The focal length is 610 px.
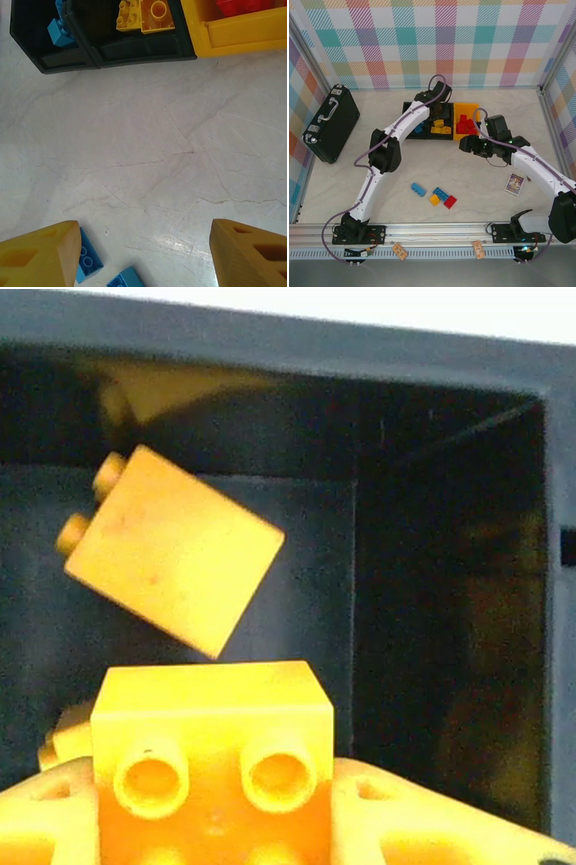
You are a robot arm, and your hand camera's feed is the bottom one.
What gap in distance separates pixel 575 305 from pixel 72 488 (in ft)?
0.55

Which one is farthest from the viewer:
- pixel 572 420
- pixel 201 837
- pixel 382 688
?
pixel 382 688

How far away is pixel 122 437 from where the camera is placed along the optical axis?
0.13 metres

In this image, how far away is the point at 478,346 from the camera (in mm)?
104

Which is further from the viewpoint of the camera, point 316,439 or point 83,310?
point 316,439

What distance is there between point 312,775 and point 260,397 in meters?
0.06

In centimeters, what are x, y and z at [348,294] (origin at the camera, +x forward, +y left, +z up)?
(18.2, -1.7, 8.3)

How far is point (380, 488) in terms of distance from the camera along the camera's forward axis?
0.17 m

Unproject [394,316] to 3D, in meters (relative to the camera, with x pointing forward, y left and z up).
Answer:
(0.186, -0.032, 0.078)

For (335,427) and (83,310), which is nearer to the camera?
(83,310)

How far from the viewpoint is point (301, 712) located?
0.256ft

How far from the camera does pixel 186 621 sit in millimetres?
131

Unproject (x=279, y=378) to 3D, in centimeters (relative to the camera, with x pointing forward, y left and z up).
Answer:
(9.8, 0.1, 3.2)

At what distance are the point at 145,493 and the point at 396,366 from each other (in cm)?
5.8

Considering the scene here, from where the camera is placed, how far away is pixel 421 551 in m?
0.14

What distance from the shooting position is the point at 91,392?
10.1 centimetres

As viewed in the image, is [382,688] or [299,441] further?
[382,688]

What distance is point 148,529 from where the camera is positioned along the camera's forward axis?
0.422ft

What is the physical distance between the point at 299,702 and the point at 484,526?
0.200 ft

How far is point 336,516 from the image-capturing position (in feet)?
0.58

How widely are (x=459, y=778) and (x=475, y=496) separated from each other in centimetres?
5.6

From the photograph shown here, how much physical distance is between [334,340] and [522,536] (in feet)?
0.15

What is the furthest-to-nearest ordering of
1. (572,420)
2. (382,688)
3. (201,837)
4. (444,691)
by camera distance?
(382,688) → (444,691) → (572,420) → (201,837)
